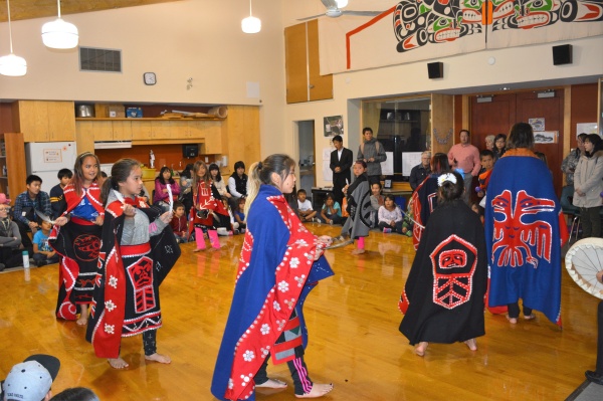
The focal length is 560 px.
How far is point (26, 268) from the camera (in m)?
7.04
